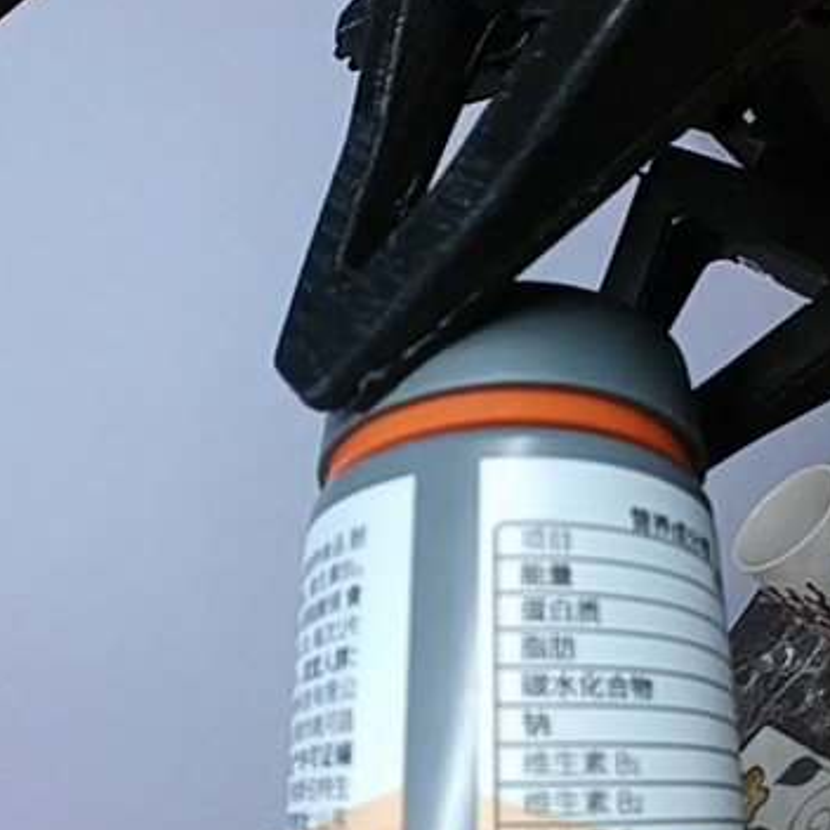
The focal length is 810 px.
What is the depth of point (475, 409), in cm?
8.2
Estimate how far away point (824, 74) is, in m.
0.095
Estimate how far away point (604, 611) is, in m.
0.073
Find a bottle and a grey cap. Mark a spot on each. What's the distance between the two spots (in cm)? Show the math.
Bottle: pixel (517, 814), depth ≈ 6.4 cm
Grey cap: pixel (555, 336), depth ≈ 8.7 cm
Gap in the image plane ≈ 4.3 cm
Depth gap = 8.7 − 6.4 = 2.3 cm
Distance = √(gap in the image plane² + depth gap²) = √(4.3² + 2.3²) = 4.9 cm
